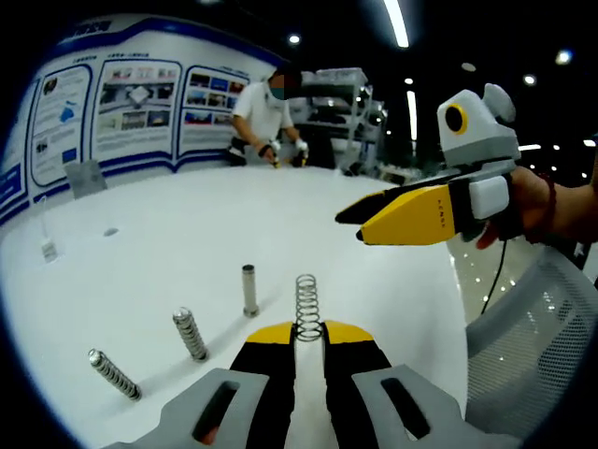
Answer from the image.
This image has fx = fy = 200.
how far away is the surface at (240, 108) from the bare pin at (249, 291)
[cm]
139.1 cm
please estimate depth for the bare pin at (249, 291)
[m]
0.174 m
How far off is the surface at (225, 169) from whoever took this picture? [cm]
107.6 cm
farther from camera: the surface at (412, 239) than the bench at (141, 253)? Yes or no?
no
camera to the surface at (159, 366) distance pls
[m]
0.104 m
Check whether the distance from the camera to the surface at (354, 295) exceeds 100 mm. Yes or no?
yes
